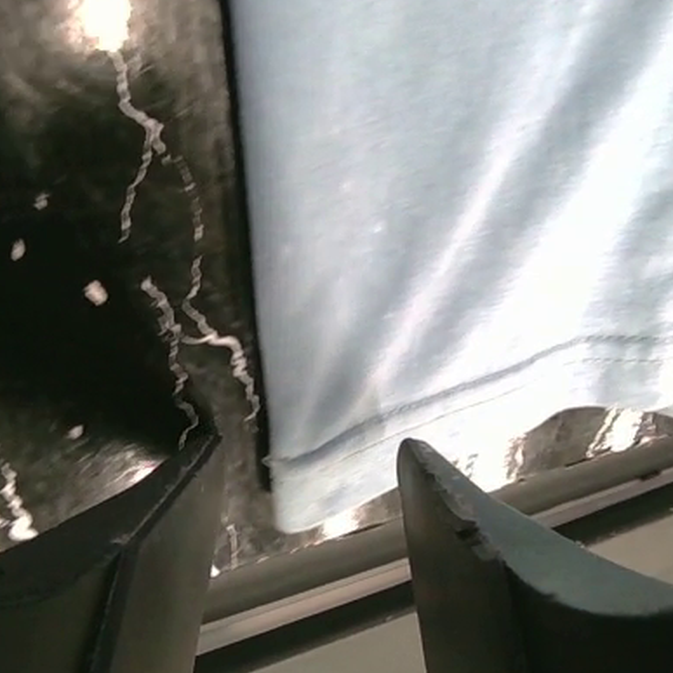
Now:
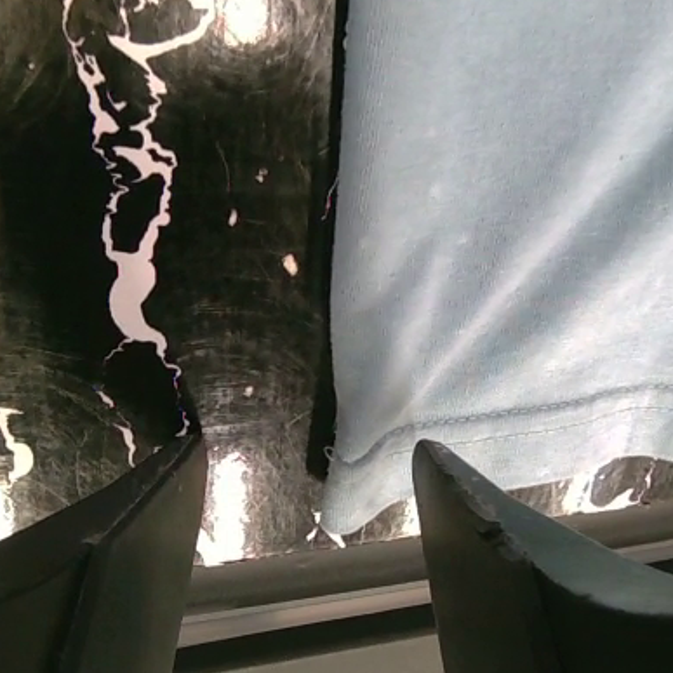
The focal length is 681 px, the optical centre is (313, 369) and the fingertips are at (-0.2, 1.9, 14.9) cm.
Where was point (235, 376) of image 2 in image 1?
[56, 419]
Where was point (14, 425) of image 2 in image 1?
out of view
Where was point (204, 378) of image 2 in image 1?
[20, 426]
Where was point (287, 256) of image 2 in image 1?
[92, 283]
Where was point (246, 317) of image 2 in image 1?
[56, 355]
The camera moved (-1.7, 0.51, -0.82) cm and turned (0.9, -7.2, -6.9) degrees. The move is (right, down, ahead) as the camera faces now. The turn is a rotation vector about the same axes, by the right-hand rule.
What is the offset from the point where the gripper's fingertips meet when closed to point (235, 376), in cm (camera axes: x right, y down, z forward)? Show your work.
Match in image 1: (56, 419)
Lens distortion: small
Without the rotation = (56, 419) rotated by (-0.9, 7.2, 6.9) degrees = (145, 403)
Disparity in x = 145 - 235 = -90 px
Pixels from centre = 145 - 313 = -168 px
Depth = (focal length * move right - pixels from centre * move ahead) / disparity = (681 * (-1.7) - (-168) * (-0.82)) / (-90) = (-1157.7 - 137.76) / (-90) = -1295.46 / (-90) = 14.4 cm
Right of the camera = (x - centre x) * depth / focal length = (235 - 313) * 14.4 / 681 = -1.6 cm
Down from the camera = (y - centre y) * depth / focal length = (376 - 369) * 14.4 / 681 = 0.1 cm
From the fingertips = (right, down, depth) - fingertips = (-1.6, 0.1, 14.4) - (-0.2, 1.9, 14.9) = (-1.4, -1.8, -0.5) cm
Between the fingers? maybe
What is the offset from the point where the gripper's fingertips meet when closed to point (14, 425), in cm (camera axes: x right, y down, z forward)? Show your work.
Match in image 1: out of view, so can't triangulate
Depth ~ 13.6 cm
Right of the camera = (x - centre x) * depth / focal length = (14 - 313) * 13.6 / 681 = -6.0 cm
Down from the camera = (y - centre y) * depth / focal length = (425 - 369) * 13.6 / 681 = 1.1 cm
From the fingertips = (right, down, depth) - fingertips = (-6.0, 1.1, 13.6) - (-0.2, 1.9, 14.9) = (-5.8, -0.8, -1.3) cm
Between the fingers? no
